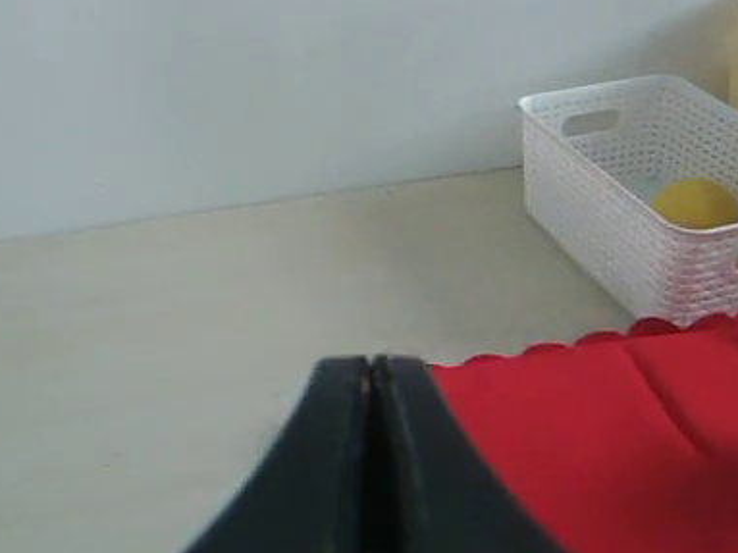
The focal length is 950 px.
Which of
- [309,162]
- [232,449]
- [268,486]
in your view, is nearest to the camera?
[268,486]

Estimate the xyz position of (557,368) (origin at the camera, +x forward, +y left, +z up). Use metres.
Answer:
(0.566, -0.111, -0.054)

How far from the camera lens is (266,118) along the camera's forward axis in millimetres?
721

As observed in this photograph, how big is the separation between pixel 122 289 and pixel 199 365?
0.105m

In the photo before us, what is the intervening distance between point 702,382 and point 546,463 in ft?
0.376

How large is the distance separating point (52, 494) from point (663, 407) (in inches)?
13.25

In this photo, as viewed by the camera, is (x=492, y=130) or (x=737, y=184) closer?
(x=737, y=184)

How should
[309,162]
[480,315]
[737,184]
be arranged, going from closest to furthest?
[480,315] < [737,184] < [309,162]

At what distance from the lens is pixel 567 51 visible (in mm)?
757

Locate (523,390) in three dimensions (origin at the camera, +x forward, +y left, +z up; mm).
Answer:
(552, -88, -64)

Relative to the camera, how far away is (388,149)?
0.765 meters

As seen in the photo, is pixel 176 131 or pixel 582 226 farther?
pixel 176 131

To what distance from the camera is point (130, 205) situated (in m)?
0.732

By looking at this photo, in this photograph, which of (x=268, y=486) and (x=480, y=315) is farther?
(x=480, y=315)

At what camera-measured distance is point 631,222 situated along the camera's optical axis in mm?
597

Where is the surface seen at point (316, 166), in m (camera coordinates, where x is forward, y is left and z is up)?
(0.756, 0.042, 0.088)

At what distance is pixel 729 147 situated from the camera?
701mm

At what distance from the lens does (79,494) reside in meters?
0.515

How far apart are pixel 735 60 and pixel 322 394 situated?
2.455ft

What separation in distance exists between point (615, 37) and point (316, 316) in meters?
0.348

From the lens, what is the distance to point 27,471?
528 mm

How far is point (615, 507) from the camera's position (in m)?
0.496

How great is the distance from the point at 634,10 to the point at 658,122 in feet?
0.304
